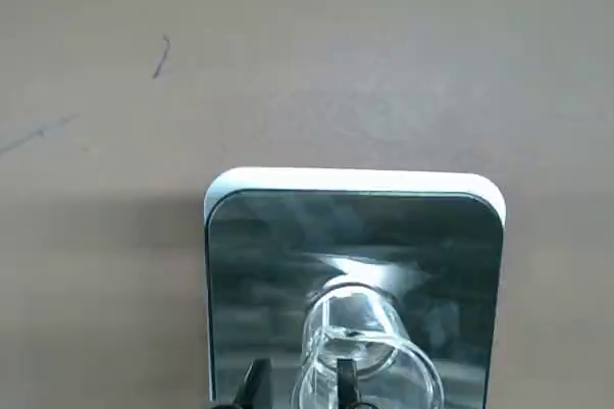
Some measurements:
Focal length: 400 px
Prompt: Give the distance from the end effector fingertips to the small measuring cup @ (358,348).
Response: The gap is 1.0 in.

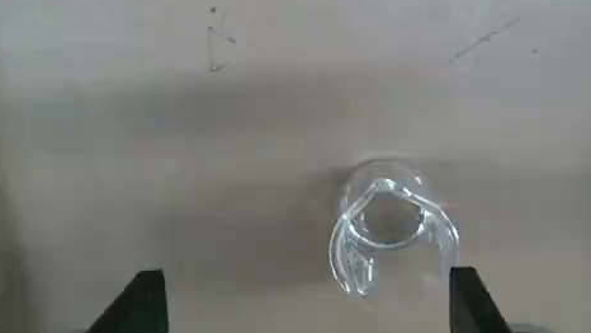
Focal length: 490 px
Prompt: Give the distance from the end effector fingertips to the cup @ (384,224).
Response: The gap is 4.0 in.

